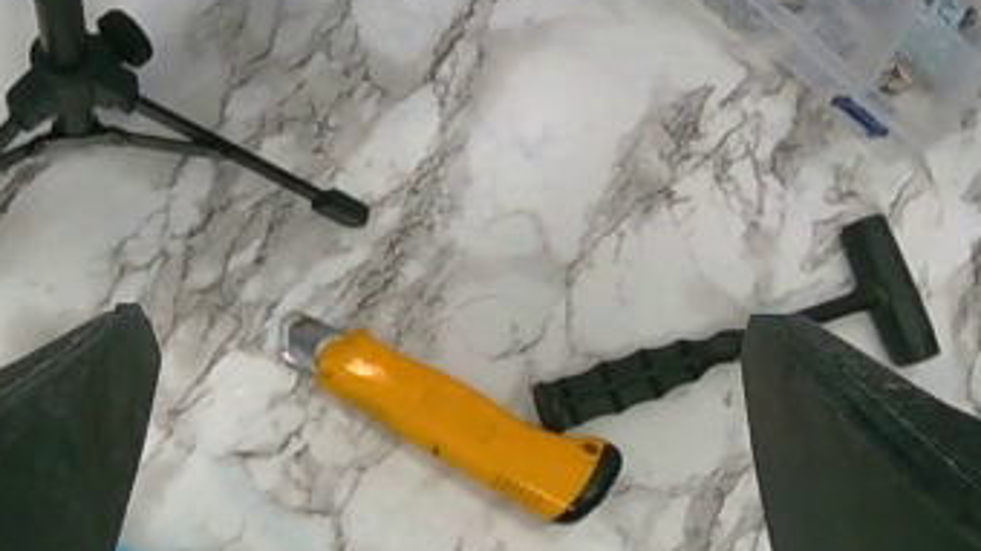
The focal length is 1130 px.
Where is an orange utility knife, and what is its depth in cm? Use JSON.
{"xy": [543, 471], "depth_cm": 43.8}
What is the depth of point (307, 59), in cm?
48.6
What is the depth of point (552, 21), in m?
0.538
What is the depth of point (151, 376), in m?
0.153
